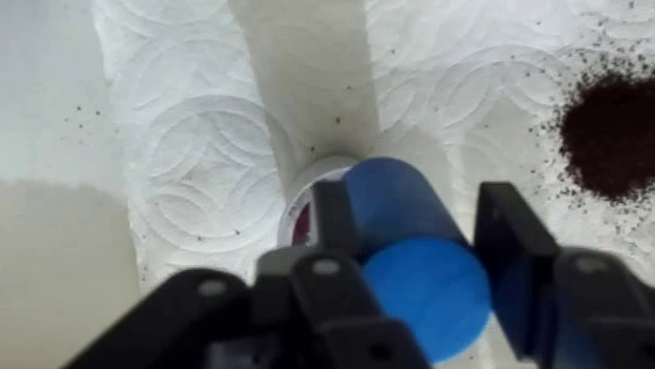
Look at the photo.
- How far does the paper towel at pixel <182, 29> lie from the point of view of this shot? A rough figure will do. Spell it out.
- Ten inches.
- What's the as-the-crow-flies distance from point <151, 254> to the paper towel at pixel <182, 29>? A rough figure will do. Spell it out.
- Three inches.
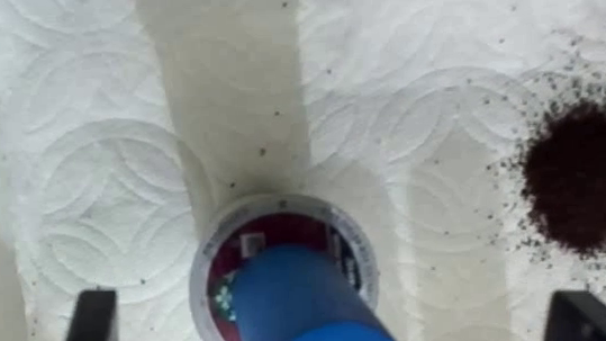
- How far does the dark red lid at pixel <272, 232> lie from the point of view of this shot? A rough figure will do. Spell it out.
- Eight inches.
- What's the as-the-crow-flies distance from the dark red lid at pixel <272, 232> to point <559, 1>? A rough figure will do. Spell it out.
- Five inches.
